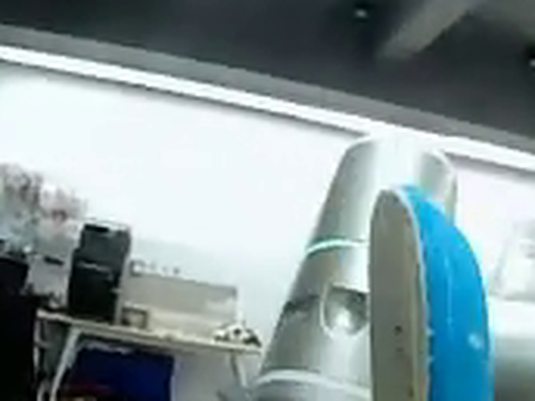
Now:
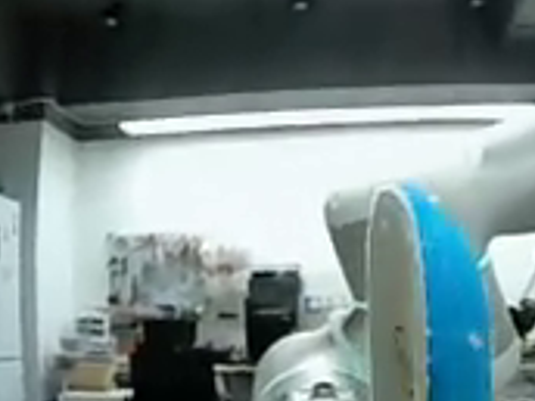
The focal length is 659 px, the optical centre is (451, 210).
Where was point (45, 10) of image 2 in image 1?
out of view
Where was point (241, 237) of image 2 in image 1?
[81, 187]
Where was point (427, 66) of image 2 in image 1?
[298, 64]
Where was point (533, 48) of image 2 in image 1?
[400, 69]
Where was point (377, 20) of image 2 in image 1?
[263, 6]
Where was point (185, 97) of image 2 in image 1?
[62, 35]
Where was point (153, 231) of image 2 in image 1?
out of view
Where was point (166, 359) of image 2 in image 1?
out of view
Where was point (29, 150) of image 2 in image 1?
out of view
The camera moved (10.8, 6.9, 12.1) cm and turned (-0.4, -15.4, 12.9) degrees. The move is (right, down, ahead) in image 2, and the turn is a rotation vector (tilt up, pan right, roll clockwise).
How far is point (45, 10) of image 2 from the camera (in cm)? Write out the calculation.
Same point in image 1: out of view, so can't triangulate
Depth ≈ 416.0 cm
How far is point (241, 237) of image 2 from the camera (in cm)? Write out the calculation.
Same point in image 1: (81, 187)
Lens distortion: too large to triangulate
Depth ≈ 480.8 cm
